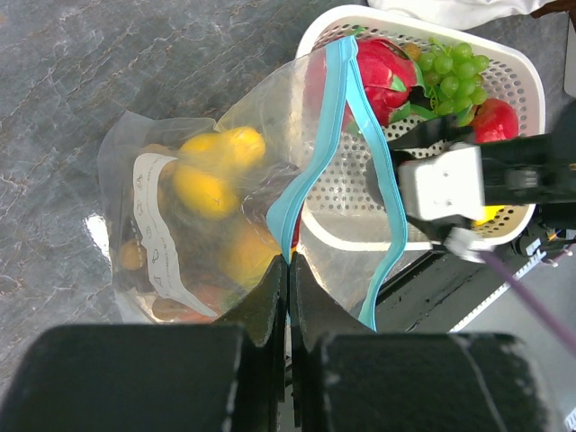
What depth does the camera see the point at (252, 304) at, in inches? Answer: 3.7 inches
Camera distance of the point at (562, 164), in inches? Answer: 9.4 inches
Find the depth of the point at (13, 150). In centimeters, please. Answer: 31.2 centimeters
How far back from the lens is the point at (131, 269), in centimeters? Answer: 34.0 centimeters
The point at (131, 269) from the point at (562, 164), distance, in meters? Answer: 0.366 meters
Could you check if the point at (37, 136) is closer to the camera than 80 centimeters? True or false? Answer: true
